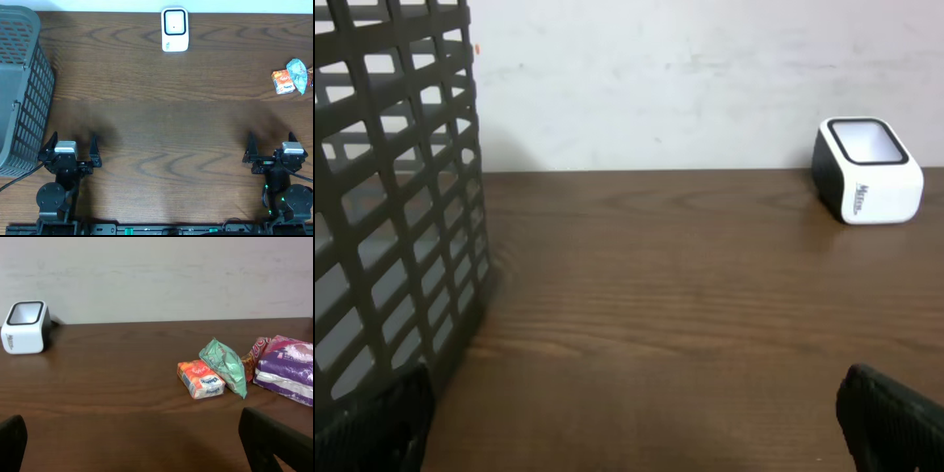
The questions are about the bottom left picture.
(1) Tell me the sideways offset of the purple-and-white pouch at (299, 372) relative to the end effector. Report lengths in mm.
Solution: Approximately 258 mm to the right.
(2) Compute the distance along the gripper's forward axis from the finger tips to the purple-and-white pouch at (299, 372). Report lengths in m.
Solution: 0.206 m along the approach axis.
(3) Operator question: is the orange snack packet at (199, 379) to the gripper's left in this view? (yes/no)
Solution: no
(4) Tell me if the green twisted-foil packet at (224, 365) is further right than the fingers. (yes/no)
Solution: yes
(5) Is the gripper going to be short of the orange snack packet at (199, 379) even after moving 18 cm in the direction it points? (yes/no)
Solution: yes
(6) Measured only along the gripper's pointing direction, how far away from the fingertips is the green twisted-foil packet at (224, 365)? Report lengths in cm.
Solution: Something like 23.6 cm.
